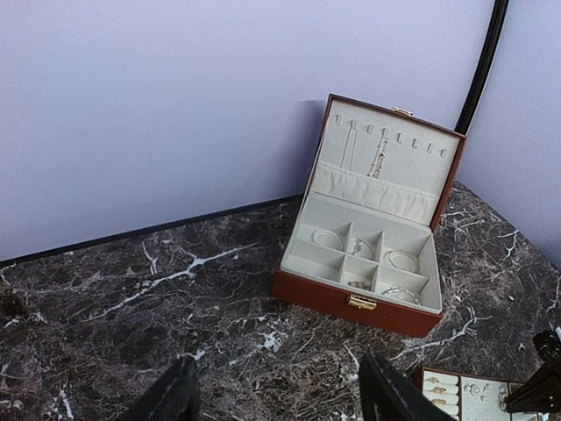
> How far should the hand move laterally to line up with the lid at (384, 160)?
175 mm right
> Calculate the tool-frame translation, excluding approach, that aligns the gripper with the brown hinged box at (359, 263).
124 mm right, then 157 mm down
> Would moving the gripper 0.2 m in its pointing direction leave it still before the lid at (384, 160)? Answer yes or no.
yes
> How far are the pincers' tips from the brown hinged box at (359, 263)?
roughly 360 mm
